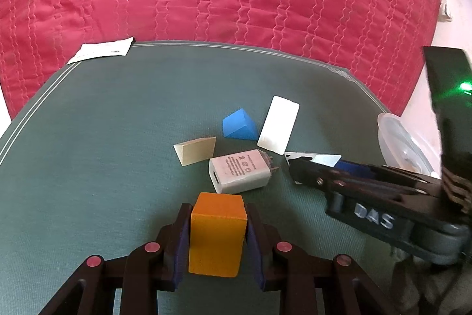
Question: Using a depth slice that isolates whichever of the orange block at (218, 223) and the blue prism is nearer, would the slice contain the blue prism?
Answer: No

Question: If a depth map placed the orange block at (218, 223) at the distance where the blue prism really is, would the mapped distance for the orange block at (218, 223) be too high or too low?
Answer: Too high

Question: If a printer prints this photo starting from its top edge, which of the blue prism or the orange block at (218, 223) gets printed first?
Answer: The blue prism

